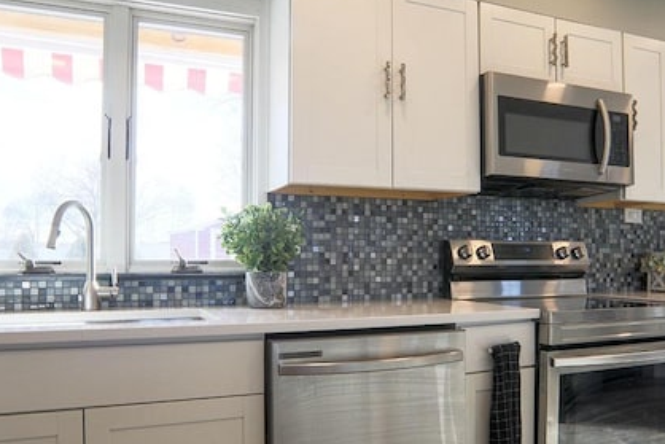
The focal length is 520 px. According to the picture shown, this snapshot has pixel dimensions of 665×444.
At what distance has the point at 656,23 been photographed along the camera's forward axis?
265cm

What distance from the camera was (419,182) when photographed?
2085mm

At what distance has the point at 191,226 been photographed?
2204 mm

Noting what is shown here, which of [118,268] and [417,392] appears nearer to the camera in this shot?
[417,392]

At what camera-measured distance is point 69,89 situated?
2.10 meters

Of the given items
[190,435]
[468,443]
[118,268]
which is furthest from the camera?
[118,268]

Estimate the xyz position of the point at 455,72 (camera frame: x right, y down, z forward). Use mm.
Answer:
(509, -612, 2164)

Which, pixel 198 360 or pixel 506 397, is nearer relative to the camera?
pixel 198 360

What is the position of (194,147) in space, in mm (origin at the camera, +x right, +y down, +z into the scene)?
(-580, -312, 2241)

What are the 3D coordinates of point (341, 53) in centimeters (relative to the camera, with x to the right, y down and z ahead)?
(4, -63, 200)

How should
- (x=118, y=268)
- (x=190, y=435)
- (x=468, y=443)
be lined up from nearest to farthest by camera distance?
(x=190, y=435), (x=468, y=443), (x=118, y=268)

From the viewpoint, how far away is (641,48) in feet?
8.39

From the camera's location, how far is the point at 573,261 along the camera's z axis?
8.47ft

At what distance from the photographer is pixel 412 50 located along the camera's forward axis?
211cm

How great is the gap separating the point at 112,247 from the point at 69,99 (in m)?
0.60

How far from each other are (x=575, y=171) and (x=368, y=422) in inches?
58.1

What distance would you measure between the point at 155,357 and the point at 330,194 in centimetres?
108

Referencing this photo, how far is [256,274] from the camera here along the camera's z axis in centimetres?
196

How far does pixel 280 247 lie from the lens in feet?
6.38

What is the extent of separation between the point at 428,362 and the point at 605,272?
168 cm

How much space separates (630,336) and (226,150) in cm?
181

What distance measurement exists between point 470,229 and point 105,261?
5.29 feet

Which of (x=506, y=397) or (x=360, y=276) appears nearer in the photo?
(x=506, y=397)
